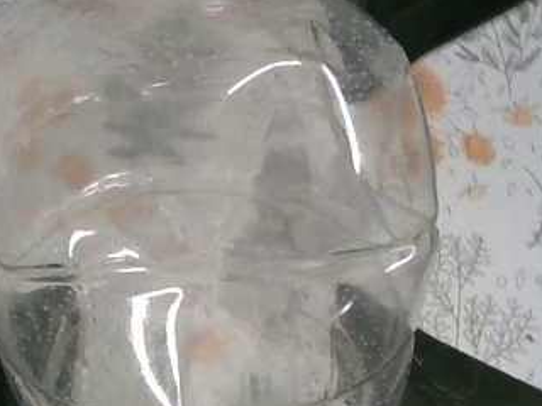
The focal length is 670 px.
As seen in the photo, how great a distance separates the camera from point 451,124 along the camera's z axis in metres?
0.434

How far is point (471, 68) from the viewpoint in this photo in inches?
17.69

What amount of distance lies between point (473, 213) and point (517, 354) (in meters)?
0.085

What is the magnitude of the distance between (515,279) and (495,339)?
0.126 ft

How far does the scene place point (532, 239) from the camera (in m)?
0.414

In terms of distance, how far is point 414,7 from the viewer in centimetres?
24.5

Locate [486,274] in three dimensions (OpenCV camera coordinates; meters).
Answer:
(0.125, 0.042, 0.403)

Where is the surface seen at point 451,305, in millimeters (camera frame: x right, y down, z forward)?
(103, 59, 394)

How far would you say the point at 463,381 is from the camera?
9.0 cm

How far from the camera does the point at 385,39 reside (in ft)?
0.873

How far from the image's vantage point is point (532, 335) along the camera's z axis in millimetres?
394

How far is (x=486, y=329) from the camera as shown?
392mm

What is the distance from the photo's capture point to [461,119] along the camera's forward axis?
0.436 m

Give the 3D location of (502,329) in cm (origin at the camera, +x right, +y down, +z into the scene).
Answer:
(13.1, 7.2, 39.3)
